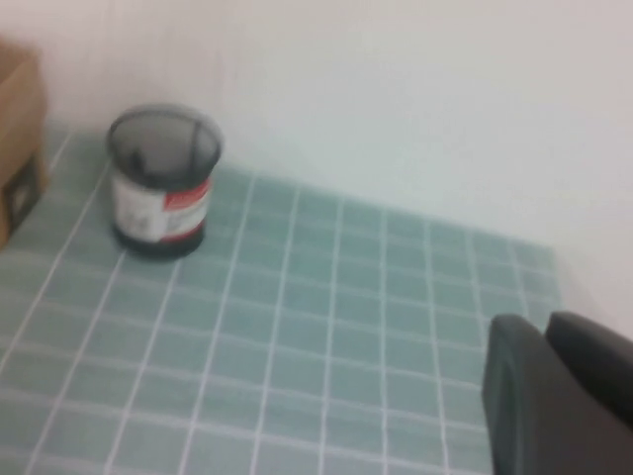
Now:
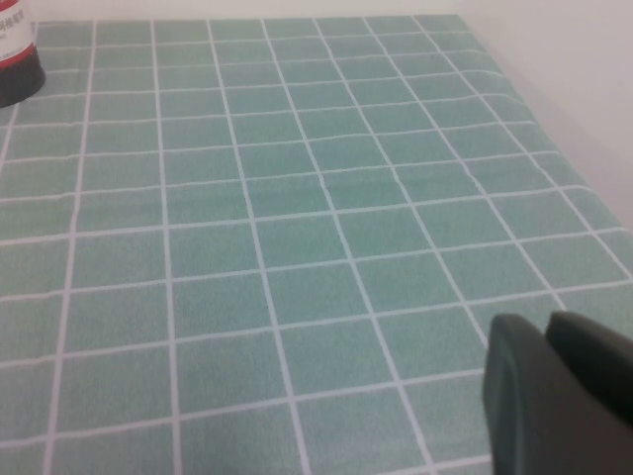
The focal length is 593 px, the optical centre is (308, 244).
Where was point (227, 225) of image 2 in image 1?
out of view
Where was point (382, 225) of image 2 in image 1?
out of view
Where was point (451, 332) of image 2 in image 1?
out of view
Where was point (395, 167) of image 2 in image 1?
out of view
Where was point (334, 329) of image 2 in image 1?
out of view
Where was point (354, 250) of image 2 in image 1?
out of view
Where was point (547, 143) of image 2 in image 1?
out of view
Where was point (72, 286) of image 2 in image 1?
out of view
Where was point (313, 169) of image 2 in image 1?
out of view
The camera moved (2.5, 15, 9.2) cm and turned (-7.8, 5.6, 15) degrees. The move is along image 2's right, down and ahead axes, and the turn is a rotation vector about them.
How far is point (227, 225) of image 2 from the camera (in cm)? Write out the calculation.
In image 1: out of view, so can't triangulate
Depth ≈ 30.2 cm
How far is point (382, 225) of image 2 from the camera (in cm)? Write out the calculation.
In image 1: out of view, so can't triangulate
Depth ≈ 30.8 cm
